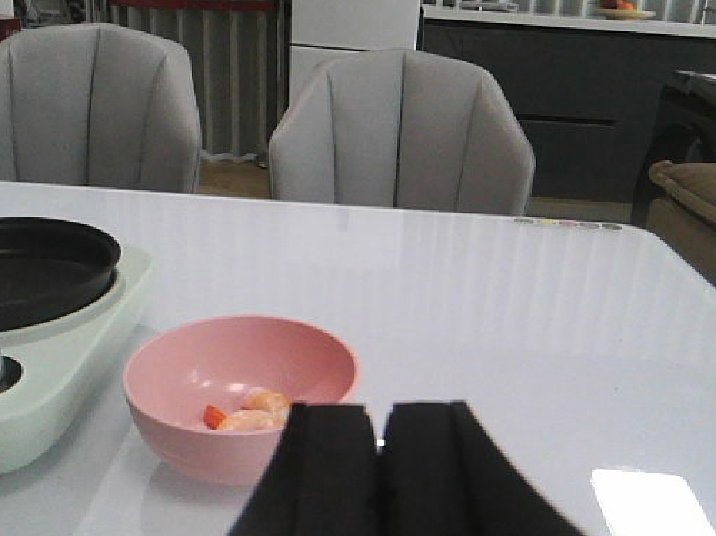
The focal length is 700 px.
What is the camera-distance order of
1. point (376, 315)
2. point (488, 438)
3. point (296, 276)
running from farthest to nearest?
point (296, 276), point (376, 315), point (488, 438)

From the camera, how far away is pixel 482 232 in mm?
865

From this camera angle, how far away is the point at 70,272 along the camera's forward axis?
53.3 centimetres

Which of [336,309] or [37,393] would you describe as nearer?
[37,393]

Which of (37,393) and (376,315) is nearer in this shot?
(37,393)

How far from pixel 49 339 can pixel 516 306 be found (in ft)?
1.343

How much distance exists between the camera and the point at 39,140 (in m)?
1.370

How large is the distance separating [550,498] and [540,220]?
561 millimetres

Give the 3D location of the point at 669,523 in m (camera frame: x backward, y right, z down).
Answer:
(-0.401, 0.177, 0.145)

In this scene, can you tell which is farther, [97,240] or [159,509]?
[97,240]

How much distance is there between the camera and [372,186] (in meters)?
1.372

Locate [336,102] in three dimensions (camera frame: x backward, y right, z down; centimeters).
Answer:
(-133.0, -4.0, -31.3)

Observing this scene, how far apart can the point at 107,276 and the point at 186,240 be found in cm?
28.1

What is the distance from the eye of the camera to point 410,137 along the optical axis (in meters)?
1.367

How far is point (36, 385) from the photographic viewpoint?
0.383m

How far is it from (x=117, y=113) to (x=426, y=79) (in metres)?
0.596

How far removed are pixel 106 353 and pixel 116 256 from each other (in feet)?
0.290

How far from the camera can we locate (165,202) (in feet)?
2.902

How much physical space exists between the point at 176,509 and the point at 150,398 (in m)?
0.066

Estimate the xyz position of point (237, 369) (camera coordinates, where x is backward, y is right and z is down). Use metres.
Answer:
(-0.468, -0.080, 0.067)

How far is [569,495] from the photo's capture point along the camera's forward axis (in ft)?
1.369

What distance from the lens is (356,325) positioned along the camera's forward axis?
0.607 metres

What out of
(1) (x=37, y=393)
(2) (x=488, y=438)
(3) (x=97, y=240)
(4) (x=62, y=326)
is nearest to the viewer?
(2) (x=488, y=438)
